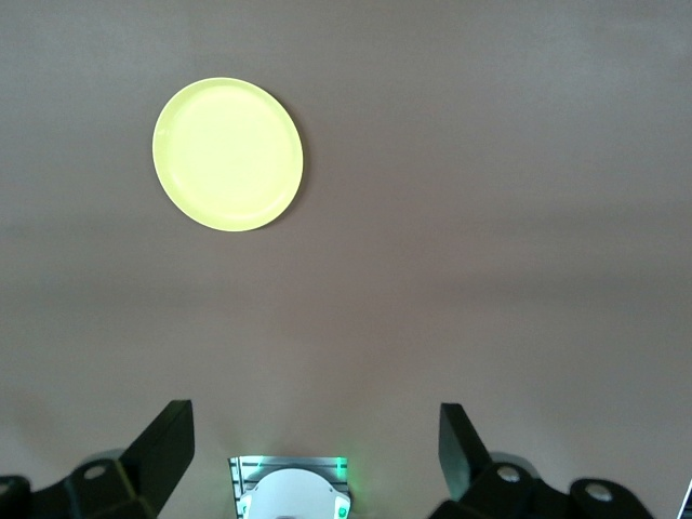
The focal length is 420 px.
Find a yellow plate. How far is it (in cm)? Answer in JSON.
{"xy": [227, 148], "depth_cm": 52.5}
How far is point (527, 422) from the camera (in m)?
0.659
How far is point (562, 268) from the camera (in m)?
0.571
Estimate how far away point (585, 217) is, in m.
0.548
